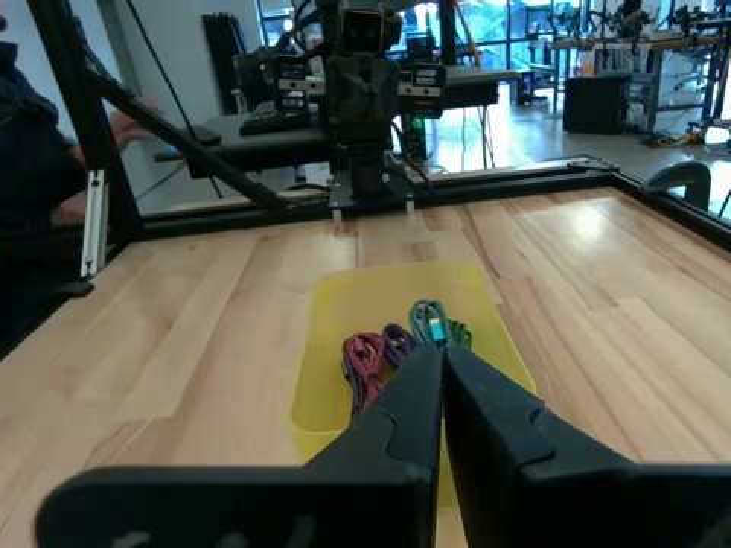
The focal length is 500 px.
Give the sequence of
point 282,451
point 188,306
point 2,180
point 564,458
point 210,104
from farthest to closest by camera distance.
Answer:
point 210,104, point 2,180, point 188,306, point 282,451, point 564,458

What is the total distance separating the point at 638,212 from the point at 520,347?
0.36m

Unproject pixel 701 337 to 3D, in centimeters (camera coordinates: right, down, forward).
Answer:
(26.6, 5.0, 37.2)

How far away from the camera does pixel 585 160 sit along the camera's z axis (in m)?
0.81

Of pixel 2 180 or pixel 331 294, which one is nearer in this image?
pixel 331 294

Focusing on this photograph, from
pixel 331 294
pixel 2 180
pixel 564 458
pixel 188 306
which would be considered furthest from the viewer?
pixel 2 180

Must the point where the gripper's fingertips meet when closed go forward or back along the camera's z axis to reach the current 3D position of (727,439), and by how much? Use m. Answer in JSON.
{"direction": "forward", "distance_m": 0.173}

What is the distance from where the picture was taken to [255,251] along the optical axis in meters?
0.65

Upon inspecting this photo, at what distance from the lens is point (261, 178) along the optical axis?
1066 millimetres

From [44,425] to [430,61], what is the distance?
0.50m

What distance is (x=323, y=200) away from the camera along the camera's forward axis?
76.1cm

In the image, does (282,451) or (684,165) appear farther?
(684,165)

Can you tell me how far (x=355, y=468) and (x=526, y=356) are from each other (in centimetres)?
34.8

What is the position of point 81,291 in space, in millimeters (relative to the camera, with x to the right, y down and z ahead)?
(-326, 20, 590)

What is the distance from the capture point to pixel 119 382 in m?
0.41

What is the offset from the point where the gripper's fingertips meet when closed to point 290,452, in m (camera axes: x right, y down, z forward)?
(-0.065, 0.095, 0.209)

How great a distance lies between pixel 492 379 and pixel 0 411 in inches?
17.49

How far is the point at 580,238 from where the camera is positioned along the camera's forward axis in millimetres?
569

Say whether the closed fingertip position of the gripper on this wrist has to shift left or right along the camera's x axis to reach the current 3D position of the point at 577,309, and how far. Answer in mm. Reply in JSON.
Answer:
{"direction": "right", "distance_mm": 172}

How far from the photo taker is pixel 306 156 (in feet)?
3.49

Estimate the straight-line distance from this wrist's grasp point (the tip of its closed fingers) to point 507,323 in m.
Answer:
0.33

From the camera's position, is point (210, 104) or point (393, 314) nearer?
point (393, 314)

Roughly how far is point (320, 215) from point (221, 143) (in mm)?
443

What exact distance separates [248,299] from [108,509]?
1.639 feet

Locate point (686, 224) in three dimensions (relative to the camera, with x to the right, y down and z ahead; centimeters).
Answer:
(38.5, -5.9, 56.5)

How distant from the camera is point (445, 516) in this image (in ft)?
0.85

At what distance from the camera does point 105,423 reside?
0.37m
